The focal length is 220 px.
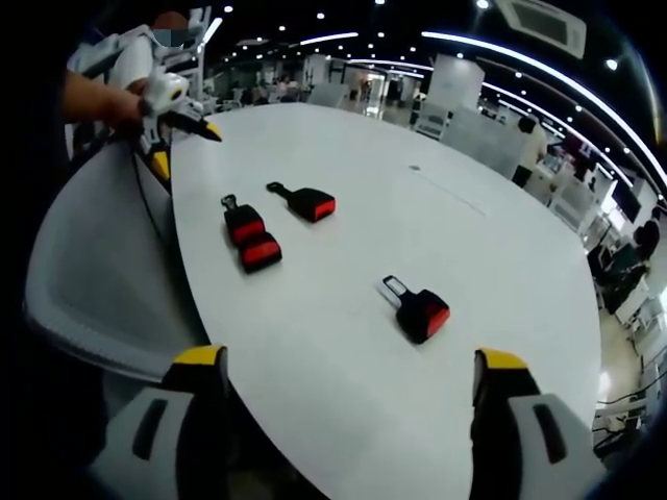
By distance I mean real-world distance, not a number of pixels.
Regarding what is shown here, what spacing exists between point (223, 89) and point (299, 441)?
6017 millimetres

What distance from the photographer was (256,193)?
39.1cm

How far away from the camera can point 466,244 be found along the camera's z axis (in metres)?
0.350

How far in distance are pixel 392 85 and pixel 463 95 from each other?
78.59 inches

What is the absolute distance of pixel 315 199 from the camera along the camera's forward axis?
1.090ft

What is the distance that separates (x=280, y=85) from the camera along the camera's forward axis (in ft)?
13.141

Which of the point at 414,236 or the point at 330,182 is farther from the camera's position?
the point at 330,182

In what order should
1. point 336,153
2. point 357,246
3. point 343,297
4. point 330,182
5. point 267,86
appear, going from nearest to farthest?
point 343,297 < point 357,246 < point 330,182 < point 336,153 < point 267,86

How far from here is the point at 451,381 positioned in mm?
182

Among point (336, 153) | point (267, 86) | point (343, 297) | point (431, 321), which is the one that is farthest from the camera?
point (267, 86)

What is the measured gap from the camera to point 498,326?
0.762 ft

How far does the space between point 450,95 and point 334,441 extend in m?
5.640

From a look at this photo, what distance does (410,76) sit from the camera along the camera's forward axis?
163.42 inches

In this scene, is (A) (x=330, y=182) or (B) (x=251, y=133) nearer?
(A) (x=330, y=182)

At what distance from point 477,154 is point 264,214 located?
1097 millimetres

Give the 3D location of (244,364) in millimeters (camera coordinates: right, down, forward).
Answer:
(-93, 104, 178)

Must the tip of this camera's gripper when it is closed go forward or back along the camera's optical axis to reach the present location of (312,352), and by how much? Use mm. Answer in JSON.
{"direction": "forward", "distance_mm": 72}

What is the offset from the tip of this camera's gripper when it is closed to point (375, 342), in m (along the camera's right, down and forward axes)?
(0.031, 0.028, 0.087)

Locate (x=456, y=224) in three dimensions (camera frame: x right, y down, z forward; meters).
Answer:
(0.230, -0.061, 0.393)

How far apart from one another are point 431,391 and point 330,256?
0.206 metres

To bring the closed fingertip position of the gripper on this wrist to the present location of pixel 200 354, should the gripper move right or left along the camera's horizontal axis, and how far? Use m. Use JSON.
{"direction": "left", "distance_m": 0.075}

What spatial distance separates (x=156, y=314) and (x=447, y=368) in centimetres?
30.2

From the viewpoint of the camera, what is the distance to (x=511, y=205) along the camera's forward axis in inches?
21.10

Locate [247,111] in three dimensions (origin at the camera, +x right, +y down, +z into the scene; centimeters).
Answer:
(-65.8, -100.5, 120.4)

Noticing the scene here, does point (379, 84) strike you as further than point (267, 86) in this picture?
Yes

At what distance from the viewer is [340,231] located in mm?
331

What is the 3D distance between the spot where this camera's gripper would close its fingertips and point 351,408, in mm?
83
